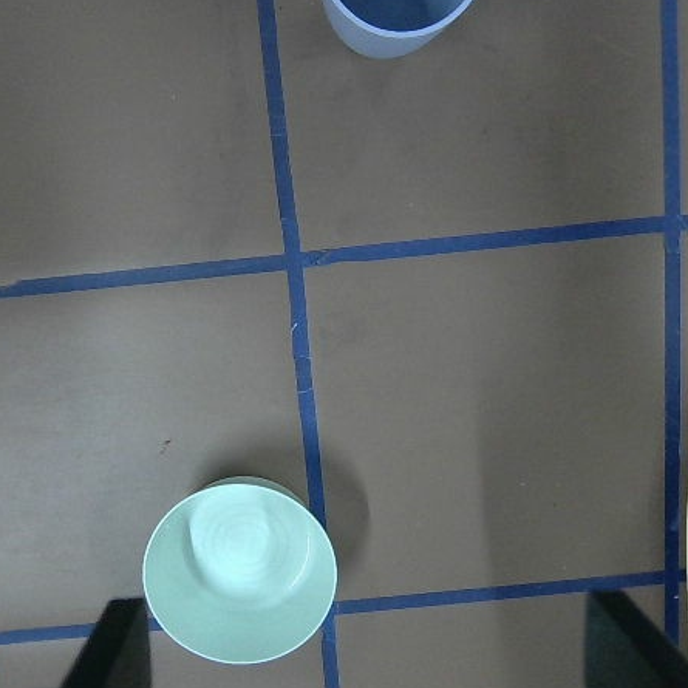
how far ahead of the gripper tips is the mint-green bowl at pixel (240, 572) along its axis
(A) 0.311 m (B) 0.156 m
A
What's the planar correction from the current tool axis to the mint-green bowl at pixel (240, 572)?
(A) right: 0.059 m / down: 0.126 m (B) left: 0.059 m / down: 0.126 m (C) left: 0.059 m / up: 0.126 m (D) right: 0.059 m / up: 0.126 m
B
